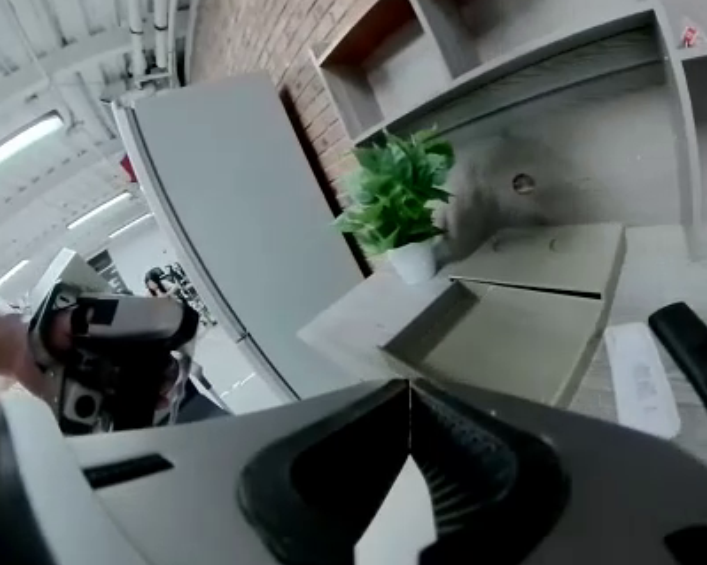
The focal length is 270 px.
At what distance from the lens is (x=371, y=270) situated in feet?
3.894

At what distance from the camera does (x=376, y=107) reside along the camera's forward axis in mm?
625

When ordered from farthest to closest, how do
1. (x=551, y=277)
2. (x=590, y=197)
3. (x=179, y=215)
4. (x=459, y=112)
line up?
(x=179, y=215), (x=459, y=112), (x=590, y=197), (x=551, y=277)

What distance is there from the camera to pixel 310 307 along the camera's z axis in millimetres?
1033

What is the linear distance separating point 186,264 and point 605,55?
111.4 centimetres

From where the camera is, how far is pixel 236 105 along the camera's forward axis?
815 millimetres

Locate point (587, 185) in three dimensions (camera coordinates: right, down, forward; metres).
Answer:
(0.424, -0.174, 0.355)

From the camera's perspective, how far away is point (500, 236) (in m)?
0.454

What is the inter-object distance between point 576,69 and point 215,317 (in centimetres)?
109.7

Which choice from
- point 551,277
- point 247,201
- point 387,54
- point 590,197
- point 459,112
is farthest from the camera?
point 247,201

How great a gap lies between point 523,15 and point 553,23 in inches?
2.23

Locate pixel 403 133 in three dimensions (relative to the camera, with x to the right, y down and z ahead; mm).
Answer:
(116, -377, 607)

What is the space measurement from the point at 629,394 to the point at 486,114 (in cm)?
52.0

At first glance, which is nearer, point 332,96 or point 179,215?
point 332,96

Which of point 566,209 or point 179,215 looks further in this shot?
point 179,215

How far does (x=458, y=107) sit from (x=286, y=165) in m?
0.673

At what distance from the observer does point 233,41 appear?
1046 mm

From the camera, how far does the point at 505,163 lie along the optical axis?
467mm

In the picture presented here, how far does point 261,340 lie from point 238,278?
227mm

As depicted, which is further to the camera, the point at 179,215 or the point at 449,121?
the point at 179,215

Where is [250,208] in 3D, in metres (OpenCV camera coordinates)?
(-0.355, -0.245, 0.889)

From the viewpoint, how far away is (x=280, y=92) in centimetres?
97.7

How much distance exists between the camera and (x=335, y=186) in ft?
3.452
